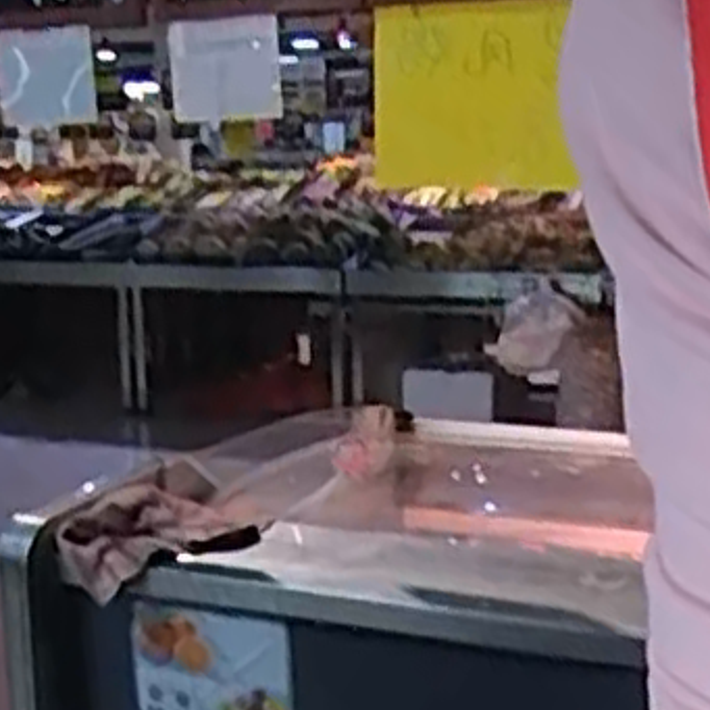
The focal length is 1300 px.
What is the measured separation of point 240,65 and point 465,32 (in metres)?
0.27

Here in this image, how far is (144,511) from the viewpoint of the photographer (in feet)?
4.59

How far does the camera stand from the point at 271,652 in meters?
1.30

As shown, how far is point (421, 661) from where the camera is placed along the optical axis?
4.745 feet

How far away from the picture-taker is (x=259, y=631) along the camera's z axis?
4.229 ft

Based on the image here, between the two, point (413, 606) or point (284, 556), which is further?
point (284, 556)

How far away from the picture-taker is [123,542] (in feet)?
4.48

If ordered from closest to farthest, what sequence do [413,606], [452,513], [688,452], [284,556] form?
1. [688,452]
2. [413,606]
3. [284,556]
4. [452,513]

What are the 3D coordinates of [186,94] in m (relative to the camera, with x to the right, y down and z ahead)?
(-0.183, -0.284, 1.429)

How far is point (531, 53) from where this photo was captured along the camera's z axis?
51.84 inches

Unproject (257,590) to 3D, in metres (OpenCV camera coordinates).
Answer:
(-0.095, 0.230, 1.279)

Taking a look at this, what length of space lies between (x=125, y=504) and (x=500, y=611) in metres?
0.44

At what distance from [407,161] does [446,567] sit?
0.42 meters

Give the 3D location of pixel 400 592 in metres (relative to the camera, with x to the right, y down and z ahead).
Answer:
(0.043, 0.220, 1.204)

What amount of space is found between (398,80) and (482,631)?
562 millimetres

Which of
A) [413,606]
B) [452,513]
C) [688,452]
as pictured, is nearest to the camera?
[688,452]

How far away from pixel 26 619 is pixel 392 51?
0.69 m

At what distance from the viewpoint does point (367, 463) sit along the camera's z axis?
2.00 m

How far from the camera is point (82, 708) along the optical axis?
137.7cm

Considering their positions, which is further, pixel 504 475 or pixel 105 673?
pixel 504 475

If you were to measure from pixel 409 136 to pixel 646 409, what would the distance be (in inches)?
40.83

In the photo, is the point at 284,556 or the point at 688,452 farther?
the point at 284,556

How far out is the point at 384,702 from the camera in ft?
4.65
